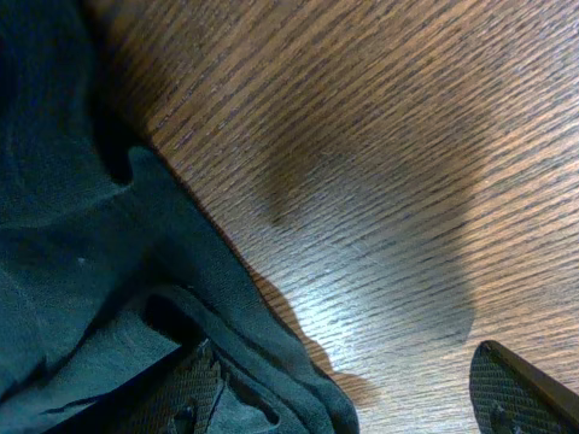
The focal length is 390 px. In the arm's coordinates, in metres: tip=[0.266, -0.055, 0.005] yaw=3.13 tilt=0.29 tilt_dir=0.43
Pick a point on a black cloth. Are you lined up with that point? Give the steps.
Black cloth: pixel (89, 236)
Where the gripper would land: (357, 311)
Gap right in the picture: about -0.080 m
Gap up in the picture: about 0.014 m
Picture right, in the arm's axes = (cos(yaw), sin(yaw)) = (cos(3.13), sin(3.13)) = (-1.000, 0.012)
Picture up, in the arm's axes = (-sin(yaw), cos(yaw)) = (-0.012, -1.000)
Move = gap right * picture right + gap up * picture up = -0.080 * (-1.000, 0.012) + 0.014 * (-0.012, -1.000) = (0.080, -0.015) m
New position = tip + move = (0.266, -0.055) + (0.080, -0.015) = (0.346, -0.070) m
Distance to move = sqrt(0.080^2 + (-0.015)^2) = 0.081 m
Lined up (within 0.02 m)? 0.081 >= 0.02, so no
